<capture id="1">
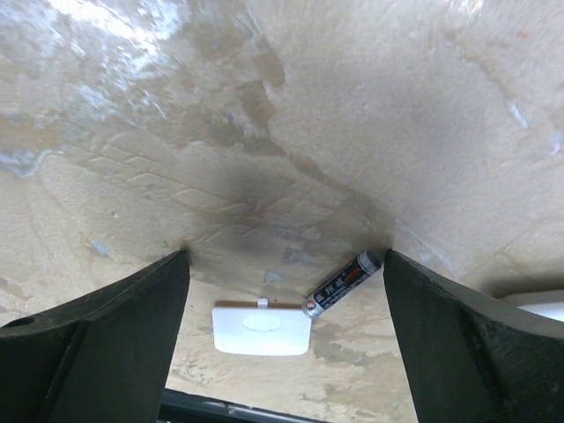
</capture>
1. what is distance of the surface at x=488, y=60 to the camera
~103 millimetres
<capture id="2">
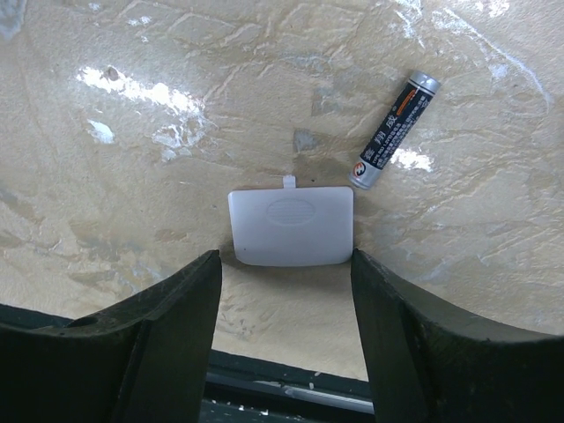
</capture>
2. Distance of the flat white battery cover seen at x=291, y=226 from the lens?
~141 millimetres
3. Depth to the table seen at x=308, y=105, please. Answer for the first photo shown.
~111 millimetres
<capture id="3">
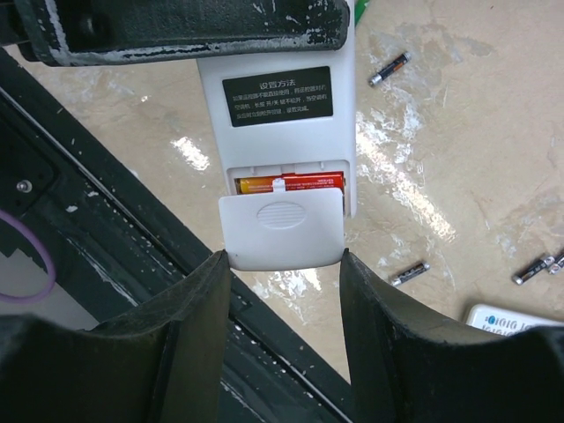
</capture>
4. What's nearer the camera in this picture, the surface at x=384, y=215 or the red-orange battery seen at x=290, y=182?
the red-orange battery seen at x=290, y=182
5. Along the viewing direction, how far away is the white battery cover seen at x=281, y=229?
~139 millimetres
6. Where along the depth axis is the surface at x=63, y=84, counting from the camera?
~349 millimetres
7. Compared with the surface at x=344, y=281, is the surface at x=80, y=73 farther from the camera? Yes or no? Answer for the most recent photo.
yes
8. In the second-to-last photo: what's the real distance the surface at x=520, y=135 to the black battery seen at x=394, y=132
~47 millimetres
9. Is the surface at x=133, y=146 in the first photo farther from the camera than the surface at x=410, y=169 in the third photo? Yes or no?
no
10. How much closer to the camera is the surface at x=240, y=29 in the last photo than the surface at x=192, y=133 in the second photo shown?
28 millimetres
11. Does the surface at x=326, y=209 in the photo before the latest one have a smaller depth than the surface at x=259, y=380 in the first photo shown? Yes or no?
yes
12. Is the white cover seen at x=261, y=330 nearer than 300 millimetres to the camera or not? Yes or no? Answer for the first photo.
yes
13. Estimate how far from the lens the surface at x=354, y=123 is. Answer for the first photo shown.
~115 millimetres
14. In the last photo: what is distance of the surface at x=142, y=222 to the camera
~371 millimetres
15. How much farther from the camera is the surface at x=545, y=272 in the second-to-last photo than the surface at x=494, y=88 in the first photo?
41 millimetres
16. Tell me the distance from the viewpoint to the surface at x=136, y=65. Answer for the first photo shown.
~104 millimetres
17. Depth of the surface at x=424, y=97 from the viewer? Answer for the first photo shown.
~109 millimetres
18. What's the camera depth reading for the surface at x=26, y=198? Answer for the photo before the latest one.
~147 millimetres
